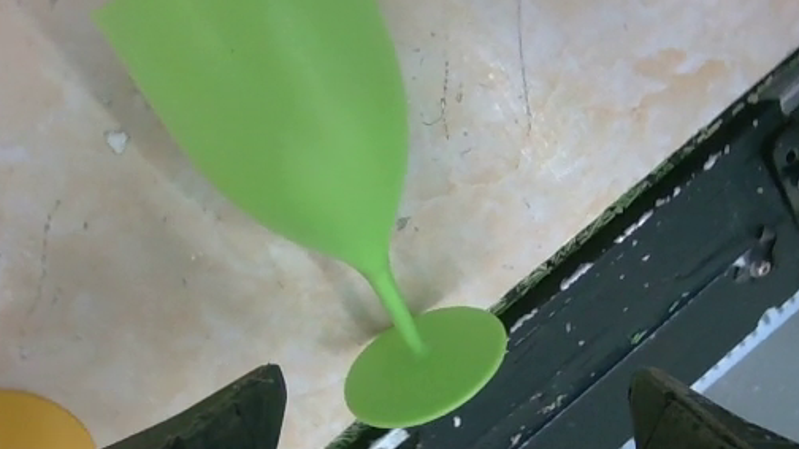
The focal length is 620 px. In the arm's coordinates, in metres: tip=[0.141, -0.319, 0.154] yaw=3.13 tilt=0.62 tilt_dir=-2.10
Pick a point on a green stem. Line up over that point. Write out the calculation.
Green stem: at (384, 284)
Where the gripper would land: (376, 272)
Offset right in the picture ≈ 0.004 m
Offset up in the picture ≈ -0.007 m
Picture right, in the arm's axes = (cos(yaw), sin(yaw)) = (cos(3.13), sin(3.13)) = (-1.000, 0.012)
Picture up, in the arm's axes = (-sin(yaw), cos(yaw)) = (-0.012, -1.000)
Move = offset right · picture right + offset up · picture up = 0.004 · (-1.000, 0.012) + (-0.007) · (-0.012, -1.000) = (-0.004, 0.007) m
Target = tip + move = (0.141, -0.319) + (-0.004, 0.007) = (0.137, -0.312) m
Distance to move = √((-0.004)² + 0.007²) = 0.008 m
Lined up to begin with (within 0.02 m)? 0.008 < 0.02, so yes
